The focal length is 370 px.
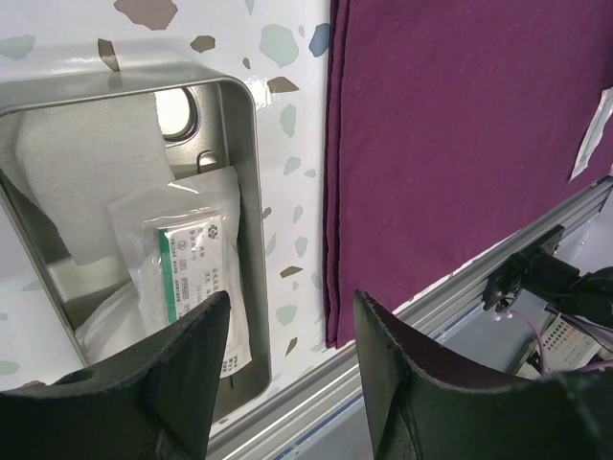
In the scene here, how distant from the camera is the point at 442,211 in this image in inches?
12.97

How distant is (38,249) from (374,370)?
5.39 inches

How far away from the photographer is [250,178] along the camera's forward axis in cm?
17.0

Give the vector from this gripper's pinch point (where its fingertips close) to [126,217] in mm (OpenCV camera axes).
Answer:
(-66, -31, 1)

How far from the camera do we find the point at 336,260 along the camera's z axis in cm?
26.5

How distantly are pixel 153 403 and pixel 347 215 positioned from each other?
192 millimetres

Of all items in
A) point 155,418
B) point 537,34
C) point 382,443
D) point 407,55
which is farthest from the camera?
point 537,34

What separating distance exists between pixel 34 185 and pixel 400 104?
195 mm

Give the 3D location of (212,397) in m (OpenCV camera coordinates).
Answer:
(-0.032, 0.052, 0.118)

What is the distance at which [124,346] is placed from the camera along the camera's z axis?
0.576ft

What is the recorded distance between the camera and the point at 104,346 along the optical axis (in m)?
0.17

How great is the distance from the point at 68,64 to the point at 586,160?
1.981 feet

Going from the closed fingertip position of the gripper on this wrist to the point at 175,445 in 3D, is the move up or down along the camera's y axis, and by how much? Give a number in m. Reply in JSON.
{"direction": "down", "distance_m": 0.024}

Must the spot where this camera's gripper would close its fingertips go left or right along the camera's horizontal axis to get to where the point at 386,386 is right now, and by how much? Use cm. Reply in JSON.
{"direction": "right", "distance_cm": 2.6}

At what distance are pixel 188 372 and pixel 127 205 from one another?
0.270 feet

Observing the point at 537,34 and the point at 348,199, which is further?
the point at 537,34

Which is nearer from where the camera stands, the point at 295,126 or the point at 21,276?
the point at 21,276

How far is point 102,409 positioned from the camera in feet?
0.18

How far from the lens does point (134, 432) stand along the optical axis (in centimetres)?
6.4

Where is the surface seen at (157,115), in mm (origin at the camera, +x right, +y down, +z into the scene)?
(-61, -46, 145)

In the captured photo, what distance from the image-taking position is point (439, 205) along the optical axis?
32.1 cm

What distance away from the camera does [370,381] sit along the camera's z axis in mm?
110

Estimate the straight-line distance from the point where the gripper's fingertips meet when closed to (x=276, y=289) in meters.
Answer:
0.10

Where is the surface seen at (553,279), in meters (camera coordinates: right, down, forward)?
(0.332, 0.064, 0.511)

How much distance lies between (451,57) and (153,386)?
253 millimetres

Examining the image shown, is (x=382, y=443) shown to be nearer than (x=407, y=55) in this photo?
Yes

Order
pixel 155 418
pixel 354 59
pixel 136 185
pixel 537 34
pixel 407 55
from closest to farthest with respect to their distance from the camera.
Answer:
pixel 155 418 → pixel 136 185 → pixel 354 59 → pixel 407 55 → pixel 537 34
